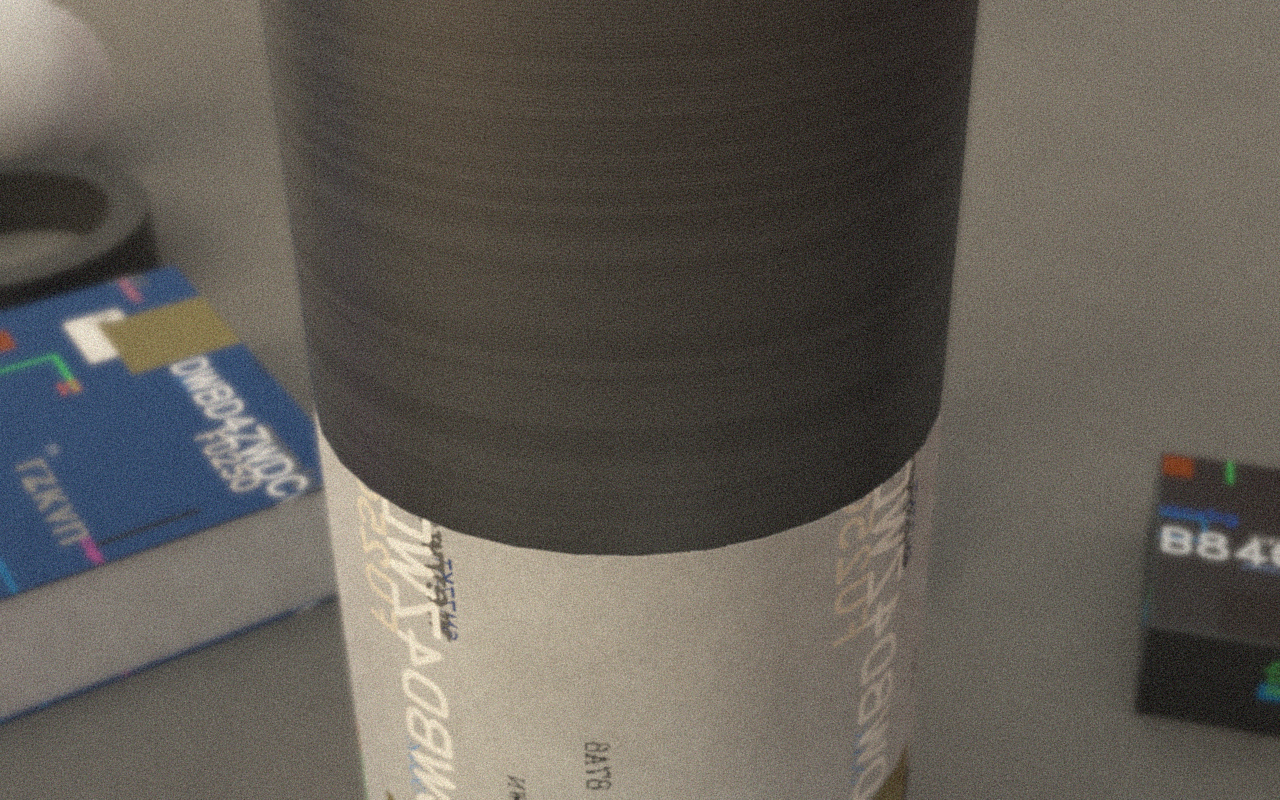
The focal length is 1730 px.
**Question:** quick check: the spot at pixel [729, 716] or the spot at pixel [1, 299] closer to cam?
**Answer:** the spot at pixel [729, 716]

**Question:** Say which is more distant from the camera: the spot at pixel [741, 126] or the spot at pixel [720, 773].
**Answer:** the spot at pixel [720, 773]

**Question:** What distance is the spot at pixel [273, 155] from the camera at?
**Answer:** 68.5 centimeters

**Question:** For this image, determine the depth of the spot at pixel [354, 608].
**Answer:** 24.0 centimeters

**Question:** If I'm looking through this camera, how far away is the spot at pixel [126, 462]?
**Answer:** 43.9 centimeters

